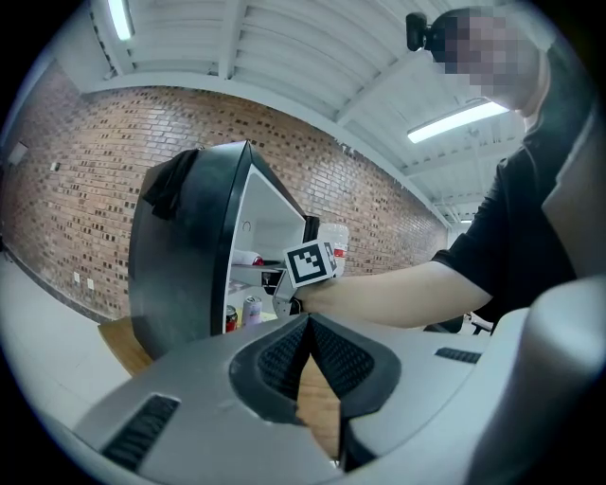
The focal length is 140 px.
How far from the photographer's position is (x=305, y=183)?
1.386 metres

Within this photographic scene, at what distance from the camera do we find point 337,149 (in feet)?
5.116

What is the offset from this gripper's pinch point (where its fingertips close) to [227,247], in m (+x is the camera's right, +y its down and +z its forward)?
(-0.107, -0.043, 0.057)

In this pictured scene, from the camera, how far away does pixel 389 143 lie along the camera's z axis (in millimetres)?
1846

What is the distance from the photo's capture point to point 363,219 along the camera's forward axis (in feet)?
5.762

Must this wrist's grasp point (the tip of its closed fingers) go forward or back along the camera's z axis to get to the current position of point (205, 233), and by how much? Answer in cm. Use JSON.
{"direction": "forward", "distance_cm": 4.7}

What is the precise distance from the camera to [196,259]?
157mm

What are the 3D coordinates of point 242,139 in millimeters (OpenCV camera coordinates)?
(-579, -914, 1095)

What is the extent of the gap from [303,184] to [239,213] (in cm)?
130.8

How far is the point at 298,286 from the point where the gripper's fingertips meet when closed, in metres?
0.108

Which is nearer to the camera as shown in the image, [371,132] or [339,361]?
[339,361]

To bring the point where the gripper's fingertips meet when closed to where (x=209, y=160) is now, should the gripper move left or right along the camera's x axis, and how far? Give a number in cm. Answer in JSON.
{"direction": "left", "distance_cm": 14.6}

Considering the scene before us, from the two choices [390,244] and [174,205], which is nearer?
[174,205]

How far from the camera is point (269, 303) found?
540 millimetres

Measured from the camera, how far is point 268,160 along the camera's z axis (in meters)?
1.214

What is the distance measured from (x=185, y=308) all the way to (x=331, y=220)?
148.7 cm

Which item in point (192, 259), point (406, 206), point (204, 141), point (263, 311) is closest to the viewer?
point (192, 259)

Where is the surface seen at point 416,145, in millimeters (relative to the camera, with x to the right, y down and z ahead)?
(1733, -1482, 1681)

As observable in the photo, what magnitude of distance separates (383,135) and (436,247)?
3.391m

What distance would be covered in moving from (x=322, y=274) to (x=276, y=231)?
1.265 ft

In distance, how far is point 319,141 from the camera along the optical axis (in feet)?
4.744

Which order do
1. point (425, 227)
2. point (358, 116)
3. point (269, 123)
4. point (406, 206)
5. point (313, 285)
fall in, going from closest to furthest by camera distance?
point (313, 285) < point (269, 123) < point (358, 116) < point (406, 206) < point (425, 227)

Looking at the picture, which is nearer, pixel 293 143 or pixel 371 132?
pixel 293 143

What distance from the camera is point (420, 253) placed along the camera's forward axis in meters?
2.610

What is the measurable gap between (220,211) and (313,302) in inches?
7.50

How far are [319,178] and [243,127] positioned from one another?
0.917m

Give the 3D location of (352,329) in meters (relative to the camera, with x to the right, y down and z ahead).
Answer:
(0.027, 0.052, 0.072)
